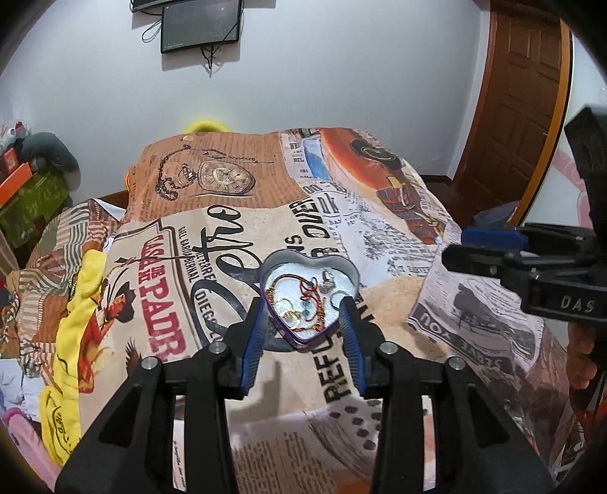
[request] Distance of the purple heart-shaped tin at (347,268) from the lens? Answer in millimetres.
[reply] Close to 242 millimetres.
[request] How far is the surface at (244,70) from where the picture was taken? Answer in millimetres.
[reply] 934 millimetres or so.
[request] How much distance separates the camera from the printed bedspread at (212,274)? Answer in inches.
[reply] Its depth is about 9.7 inches.
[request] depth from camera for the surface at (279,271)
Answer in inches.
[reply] 9.4 inches, roughly.
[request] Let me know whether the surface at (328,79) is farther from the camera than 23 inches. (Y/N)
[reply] Y.
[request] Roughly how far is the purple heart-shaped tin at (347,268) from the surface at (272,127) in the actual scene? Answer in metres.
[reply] 1.223 metres or so.
